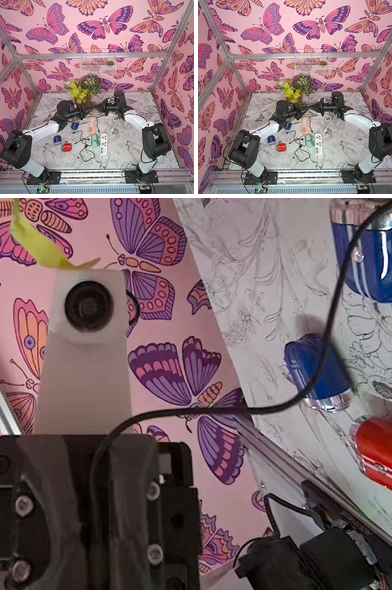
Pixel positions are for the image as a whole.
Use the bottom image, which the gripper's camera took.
foreground pick, the spot at pixel [244, 422] vs the spot at pixel [369, 489]: the spot at pixel [369, 489]
estimated depth of the spot at pixel [160, 223]: 695 millimeters
the spot at pixel [382, 433] observed depth: 392 millimeters
lens-to-spot at pixel [345, 499] distance: 580 millimeters
farthest of the spot at pixel [328, 418] and the spot at pixel [171, 483]: the spot at pixel [328, 418]
